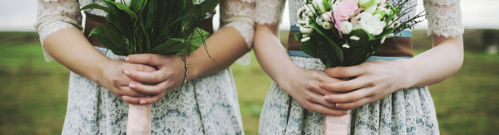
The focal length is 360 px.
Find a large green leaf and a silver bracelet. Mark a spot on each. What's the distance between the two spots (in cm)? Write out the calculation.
Large green leaf: at (170, 47), depth ≈ 61.0 cm
Silver bracelet: at (185, 77), depth ≈ 68.0 cm
Difference across the image ≈ 5.6 cm
Depth difference = 68.0 - 61.0 = 7.0 cm
Straight-line distance = √(difference across the image² + depth difference²) = √(5.6² + 7.0²) = 9.0 cm
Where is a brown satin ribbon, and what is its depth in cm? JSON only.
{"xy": [101, 20], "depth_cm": 71.7}
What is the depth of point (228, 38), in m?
0.746
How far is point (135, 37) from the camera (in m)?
0.606
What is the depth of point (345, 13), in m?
0.506
